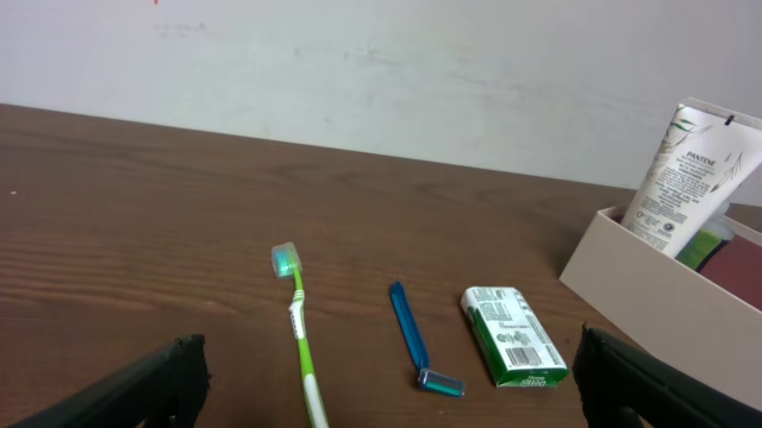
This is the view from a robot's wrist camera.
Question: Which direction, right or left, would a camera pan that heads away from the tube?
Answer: Left

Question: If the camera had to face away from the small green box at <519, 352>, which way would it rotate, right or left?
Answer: Left

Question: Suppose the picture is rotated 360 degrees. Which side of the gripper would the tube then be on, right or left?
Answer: Right

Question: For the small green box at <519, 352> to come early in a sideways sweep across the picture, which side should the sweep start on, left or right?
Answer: Right

